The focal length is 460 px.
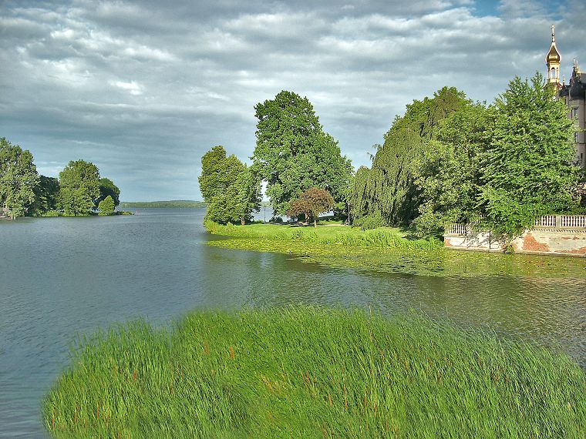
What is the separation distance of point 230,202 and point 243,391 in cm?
5042

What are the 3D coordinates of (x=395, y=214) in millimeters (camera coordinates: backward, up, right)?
(-40062, 440, 9038)

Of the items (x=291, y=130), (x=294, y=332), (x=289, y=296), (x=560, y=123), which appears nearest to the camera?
(x=294, y=332)

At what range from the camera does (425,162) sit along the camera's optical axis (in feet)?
111

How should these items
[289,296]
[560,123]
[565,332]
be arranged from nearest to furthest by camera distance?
1. [565,332]
2. [289,296]
3. [560,123]

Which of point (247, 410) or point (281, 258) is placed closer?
point (247, 410)

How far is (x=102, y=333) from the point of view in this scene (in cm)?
1259

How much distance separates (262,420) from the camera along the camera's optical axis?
22.0ft

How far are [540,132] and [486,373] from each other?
81.6ft

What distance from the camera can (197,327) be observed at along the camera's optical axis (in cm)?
1045

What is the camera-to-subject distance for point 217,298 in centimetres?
1841

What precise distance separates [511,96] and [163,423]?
30.2m

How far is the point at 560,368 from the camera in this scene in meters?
7.53

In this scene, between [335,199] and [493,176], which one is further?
[335,199]

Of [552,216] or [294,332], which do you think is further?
[552,216]

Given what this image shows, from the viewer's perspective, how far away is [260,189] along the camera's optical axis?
54.8 meters

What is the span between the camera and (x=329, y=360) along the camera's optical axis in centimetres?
809

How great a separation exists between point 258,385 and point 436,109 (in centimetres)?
3668

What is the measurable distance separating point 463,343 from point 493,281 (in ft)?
43.3

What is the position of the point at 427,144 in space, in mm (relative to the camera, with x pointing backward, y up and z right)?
(-36656, 6040, 10810)

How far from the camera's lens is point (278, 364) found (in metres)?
8.21

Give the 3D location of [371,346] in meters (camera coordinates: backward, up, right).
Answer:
(-8.48, -2.37, 1.45)

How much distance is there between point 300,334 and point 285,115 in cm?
4481
